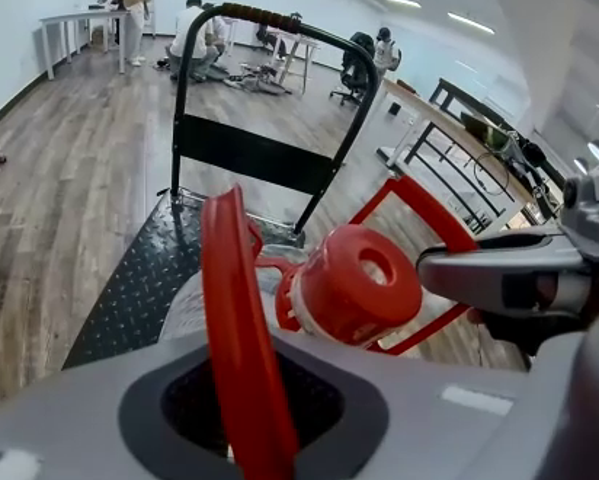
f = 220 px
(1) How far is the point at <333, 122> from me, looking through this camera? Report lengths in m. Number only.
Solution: 2.443
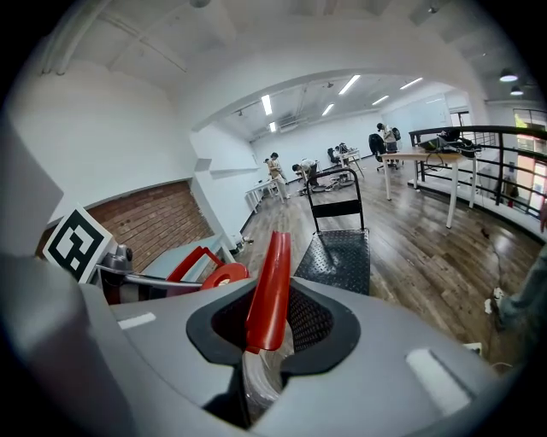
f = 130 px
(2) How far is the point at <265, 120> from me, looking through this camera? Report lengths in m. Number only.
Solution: 4.684
